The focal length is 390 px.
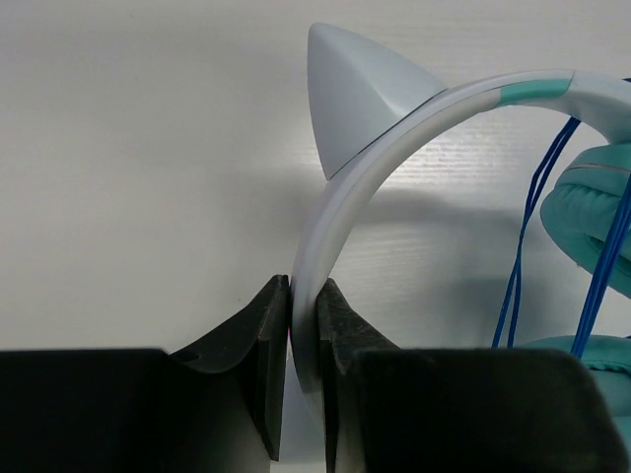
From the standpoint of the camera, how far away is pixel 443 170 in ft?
0.734

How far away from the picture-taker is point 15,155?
0.687ft

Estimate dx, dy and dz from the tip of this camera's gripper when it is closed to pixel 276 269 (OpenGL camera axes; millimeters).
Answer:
(-18, 1, -66)

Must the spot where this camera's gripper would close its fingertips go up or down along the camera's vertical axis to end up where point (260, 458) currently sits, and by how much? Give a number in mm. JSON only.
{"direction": "down", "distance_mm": 29}

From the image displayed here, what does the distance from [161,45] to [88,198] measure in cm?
9.5

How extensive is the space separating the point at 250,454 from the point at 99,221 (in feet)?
0.600

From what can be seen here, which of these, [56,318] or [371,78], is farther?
[56,318]

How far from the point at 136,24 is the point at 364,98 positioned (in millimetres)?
173

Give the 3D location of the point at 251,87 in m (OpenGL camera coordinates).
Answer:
(-0.038, 0.088, -0.219)

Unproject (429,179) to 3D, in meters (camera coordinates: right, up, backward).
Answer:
(0.064, 0.036, -0.223)

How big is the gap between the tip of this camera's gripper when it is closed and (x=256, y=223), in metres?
0.077

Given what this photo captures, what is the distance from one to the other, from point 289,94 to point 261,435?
18.8cm

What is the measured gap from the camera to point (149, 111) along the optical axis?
21.5 cm

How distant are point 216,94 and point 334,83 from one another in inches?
4.63

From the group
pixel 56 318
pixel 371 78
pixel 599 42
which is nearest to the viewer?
pixel 371 78

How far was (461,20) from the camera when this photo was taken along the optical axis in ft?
0.748

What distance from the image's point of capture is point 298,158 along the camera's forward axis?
219 mm

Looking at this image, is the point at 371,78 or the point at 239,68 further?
the point at 239,68

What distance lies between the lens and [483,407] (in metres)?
0.031

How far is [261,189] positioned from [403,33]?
0.408ft

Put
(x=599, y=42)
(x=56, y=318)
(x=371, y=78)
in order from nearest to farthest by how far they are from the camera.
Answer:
(x=371, y=78) < (x=56, y=318) < (x=599, y=42)

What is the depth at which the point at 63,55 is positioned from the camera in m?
0.213

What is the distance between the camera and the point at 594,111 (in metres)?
0.125

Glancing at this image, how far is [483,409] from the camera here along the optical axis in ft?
0.100

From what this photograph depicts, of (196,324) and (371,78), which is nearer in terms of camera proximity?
(371,78)

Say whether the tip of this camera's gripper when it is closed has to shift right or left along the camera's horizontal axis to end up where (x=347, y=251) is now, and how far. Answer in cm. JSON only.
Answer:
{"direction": "right", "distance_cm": 2.2}

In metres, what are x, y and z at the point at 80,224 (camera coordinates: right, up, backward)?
(-0.131, 0.010, -0.210)
